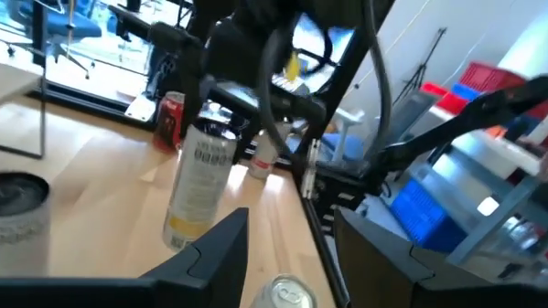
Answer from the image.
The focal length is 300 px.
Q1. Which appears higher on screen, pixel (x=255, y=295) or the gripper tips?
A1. the gripper tips

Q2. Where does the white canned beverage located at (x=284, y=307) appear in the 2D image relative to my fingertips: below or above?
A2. below

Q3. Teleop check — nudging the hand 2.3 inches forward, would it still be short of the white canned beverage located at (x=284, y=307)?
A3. yes

